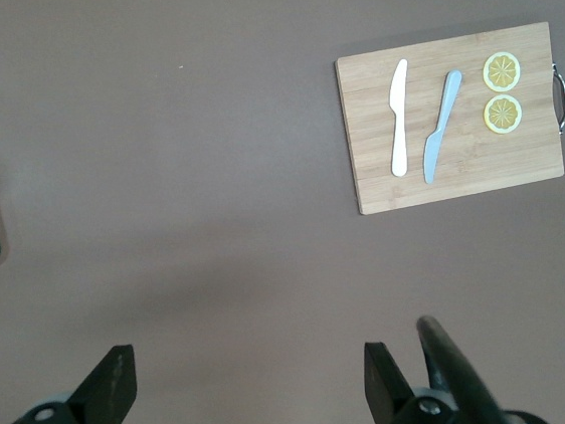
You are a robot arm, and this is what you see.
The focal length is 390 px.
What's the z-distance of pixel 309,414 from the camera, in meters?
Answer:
0.641
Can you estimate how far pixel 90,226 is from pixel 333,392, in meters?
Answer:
0.467
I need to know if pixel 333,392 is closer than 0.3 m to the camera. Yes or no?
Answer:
no
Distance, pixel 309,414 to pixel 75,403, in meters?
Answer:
0.605
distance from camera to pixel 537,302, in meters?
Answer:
0.647
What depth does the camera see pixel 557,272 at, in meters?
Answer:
0.644
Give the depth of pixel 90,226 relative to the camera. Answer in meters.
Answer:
0.584
